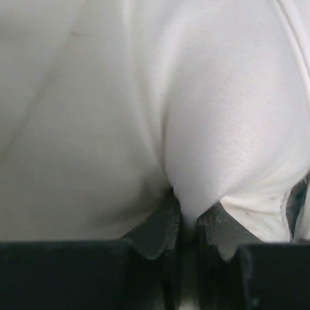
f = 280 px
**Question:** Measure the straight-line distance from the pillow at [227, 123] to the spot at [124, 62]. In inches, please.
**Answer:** 2.5

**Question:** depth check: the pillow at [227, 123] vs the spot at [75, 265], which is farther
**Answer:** pillow at [227, 123]

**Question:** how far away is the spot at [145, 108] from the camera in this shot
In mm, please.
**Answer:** 148

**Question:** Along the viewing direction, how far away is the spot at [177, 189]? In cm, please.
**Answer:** 13.5

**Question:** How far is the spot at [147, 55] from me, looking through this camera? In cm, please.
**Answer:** 14.6

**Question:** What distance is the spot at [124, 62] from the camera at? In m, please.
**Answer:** 0.151

